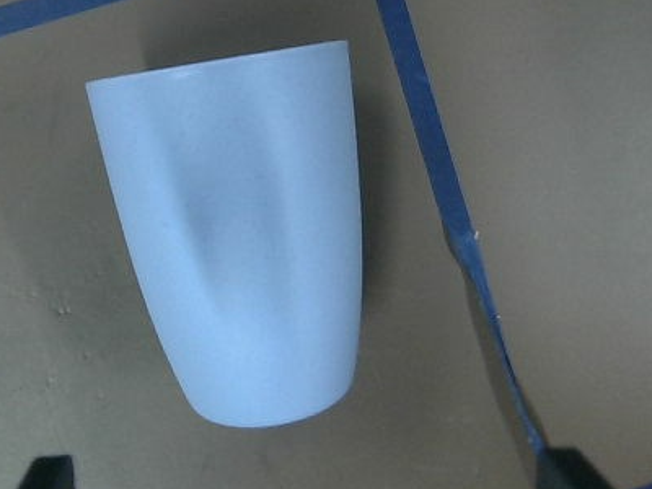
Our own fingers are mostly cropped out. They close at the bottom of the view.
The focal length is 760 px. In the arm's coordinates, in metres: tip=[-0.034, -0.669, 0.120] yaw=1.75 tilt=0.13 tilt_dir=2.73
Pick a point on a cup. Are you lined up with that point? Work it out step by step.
Cup: pixel (232, 152)
Where the gripper would land: (275, 401)
Gap right in the image ≈ -0.011 m
Gap up in the image ≈ 0.070 m
Image right, in the arm's axes = (cos(yaw), sin(yaw)) = (cos(1.75), sin(1.75)) = (-0.178, 0.984)
Image up, in the arm's axes = (-sin(yaw), cos(yaw)) = (-0.984, -0.178)
Move = gap right * image right + gap up * image up = -0.011 * (-0.178, 0.984) + 0.070 * (-0.984, -0.178) = (-0.067, -0.023) m
New position = tip + move = (-0.034, -0.669) + (-0.067, -0.023) = (-0.101, -0.692) m
Length of the move = sqrt((-0.067)^2 + (-0.023)^2) = 0.071 m
Lined up (within 0.02 m)? 0.071 >= 0.02, so no
